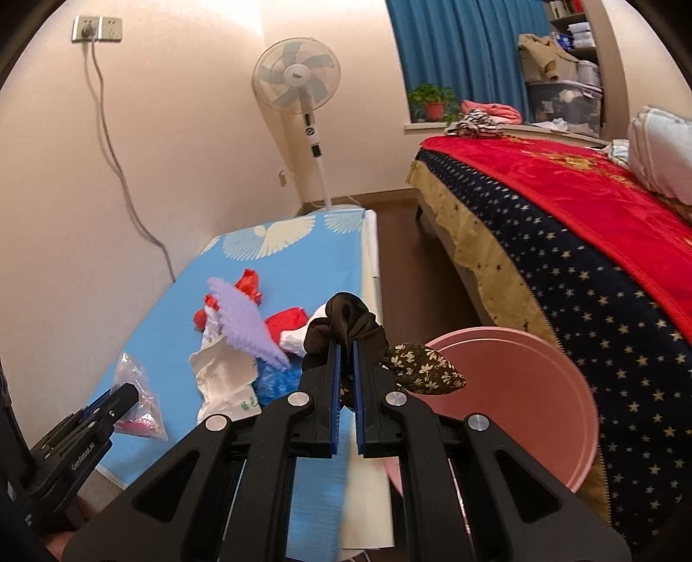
Can you tell how far the surface at [500, 178] is from the camera, in metres? Digits only.
=> 0.407
Quick one: depth of the surface at [156, 203], in metres? Digits only.
=> 0.493
In this picture, how far from the camera is the surface at [332, 129], in metres? Digits only.
=> 1.422
Tell me how far into the scene the surface at [272, 310] sits, measured from the camera. [metres] Digits only.
=> 0.406
If I'm looking through this camera, how far away is the surface at [238, 116], in metres? Digits only.
=> 0.890
For this image, is the surface at [520, 419] less than 0.18 meters away from the camera?
=> No
